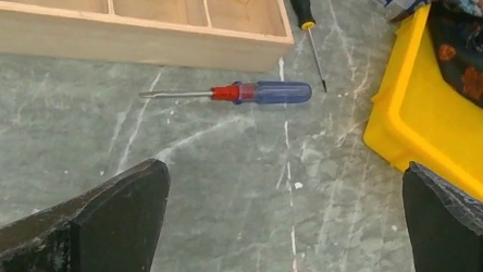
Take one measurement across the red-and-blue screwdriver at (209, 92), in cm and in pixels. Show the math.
Real span ≈ 15.4 cm
Opposite edges: (145, 92), (311, 92)
Span in pixels = 311 − 145 = 166 px
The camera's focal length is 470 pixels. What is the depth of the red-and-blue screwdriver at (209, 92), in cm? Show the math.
Depth = focal length × real span ÷ span in pixels = 470 × 15.4 ÷ 166 = 43.6 cm
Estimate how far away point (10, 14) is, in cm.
29.4
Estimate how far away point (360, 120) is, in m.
0.497
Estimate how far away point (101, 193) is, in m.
0.109
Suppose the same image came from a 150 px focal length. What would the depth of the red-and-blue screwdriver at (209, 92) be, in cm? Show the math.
Depth = focal length × real span ÷ span in pixels = 150 × 15.4 ÷ 166 = 13.9 cm
